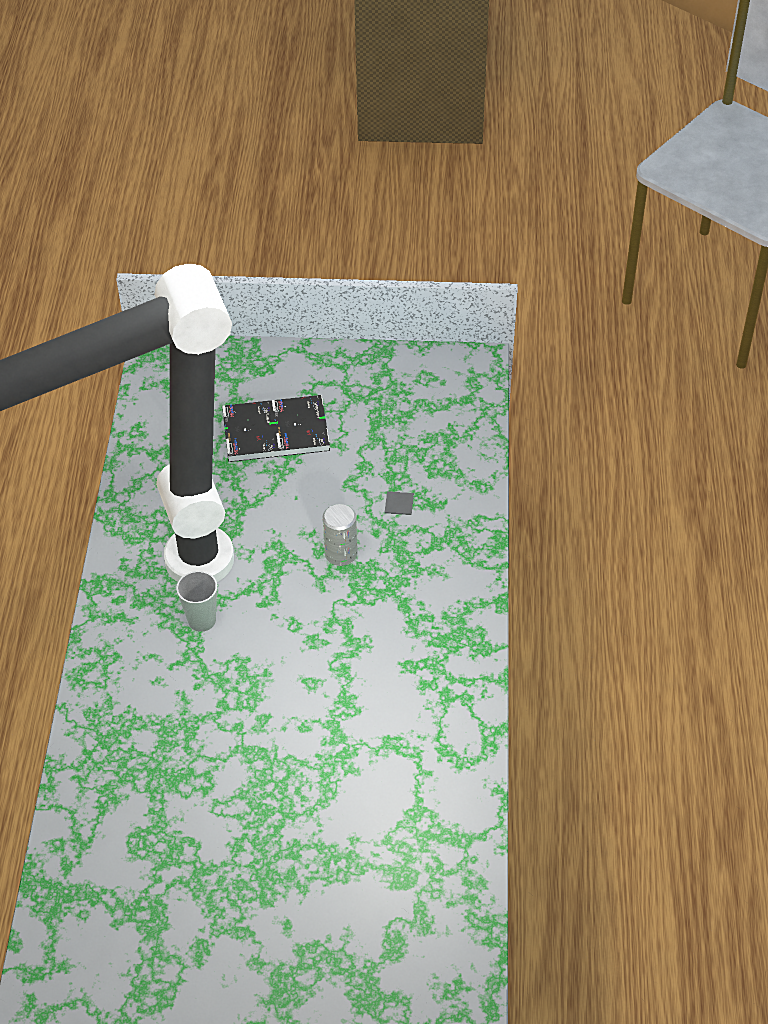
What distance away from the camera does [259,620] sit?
3366 mm

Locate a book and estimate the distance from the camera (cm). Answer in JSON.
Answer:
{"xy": [275, 428], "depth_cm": 366.3}

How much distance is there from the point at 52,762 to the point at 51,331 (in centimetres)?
187.7

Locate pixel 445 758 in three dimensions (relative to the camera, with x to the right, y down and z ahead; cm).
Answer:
(11.3, 45.2, 316.3)

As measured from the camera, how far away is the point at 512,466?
4.42m

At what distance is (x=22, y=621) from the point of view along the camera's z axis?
412.3 cm

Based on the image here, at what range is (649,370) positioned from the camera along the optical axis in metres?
4.64

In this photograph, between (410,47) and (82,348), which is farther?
(410,47)

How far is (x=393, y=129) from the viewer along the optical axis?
522.2cm

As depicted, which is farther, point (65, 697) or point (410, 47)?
point (410, 47)

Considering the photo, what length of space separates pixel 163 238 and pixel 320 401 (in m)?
1.48

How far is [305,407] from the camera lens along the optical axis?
3701 mm

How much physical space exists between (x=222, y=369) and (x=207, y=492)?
0.61 meters

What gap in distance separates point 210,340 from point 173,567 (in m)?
0.63

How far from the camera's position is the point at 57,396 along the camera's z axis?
459.3cm

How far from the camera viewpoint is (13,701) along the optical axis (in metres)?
3.98

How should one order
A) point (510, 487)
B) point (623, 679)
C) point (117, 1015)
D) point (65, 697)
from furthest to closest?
point (510, 487) → point (623, 679) → point (65, 697) → point (117, 1015)

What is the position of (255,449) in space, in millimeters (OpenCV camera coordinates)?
(-270, -131, 3625)

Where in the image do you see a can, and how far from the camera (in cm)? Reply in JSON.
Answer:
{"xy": [340, 534], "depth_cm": 336.8}
